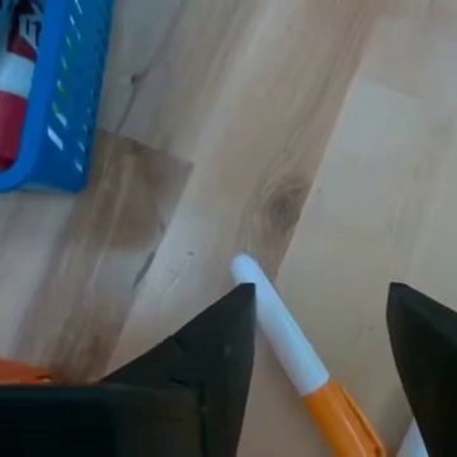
Prompt: If the end effector should aim straight at the orange-capped white marker at (351, 436), what in-plane move is needed?
A. right 10 mm and up 51 mm B. right 10 mm and down 51 mm
Response: B. right 10 mm and down 51 mm

